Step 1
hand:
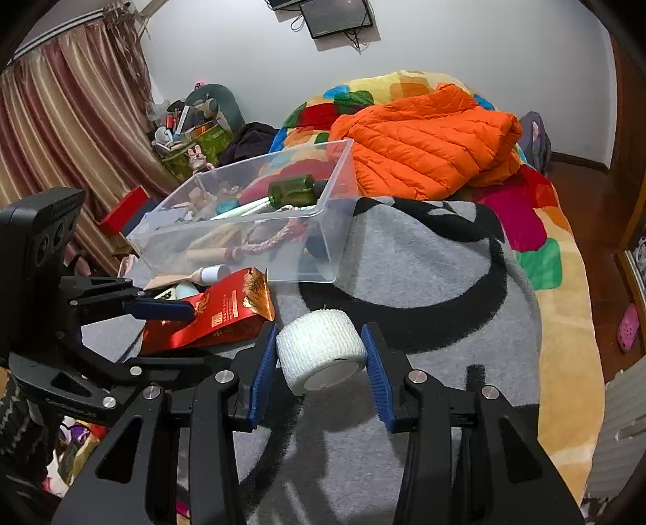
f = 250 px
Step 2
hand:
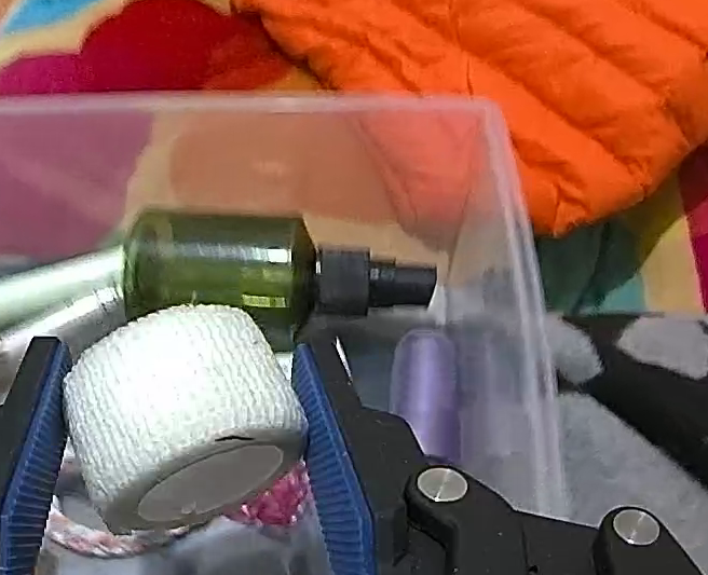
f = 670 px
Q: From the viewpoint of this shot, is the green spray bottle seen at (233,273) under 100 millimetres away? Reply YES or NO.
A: NO
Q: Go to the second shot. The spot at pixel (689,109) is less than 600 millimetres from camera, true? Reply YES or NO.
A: YES
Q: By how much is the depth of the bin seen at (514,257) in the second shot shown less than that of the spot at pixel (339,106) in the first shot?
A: 574 millimetres
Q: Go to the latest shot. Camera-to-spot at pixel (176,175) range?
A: around 202 millimetres
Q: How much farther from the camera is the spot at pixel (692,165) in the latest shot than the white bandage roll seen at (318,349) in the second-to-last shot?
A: 334 millimetres
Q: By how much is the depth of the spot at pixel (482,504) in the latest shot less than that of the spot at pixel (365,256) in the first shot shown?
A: 140 millimetres
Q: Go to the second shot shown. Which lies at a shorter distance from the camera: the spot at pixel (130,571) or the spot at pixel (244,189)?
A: the spot at pixel (130,571)
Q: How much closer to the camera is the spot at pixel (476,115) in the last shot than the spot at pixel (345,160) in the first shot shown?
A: 29 millimetres
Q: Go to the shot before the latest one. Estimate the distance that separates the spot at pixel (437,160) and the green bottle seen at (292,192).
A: around 273 millimetres
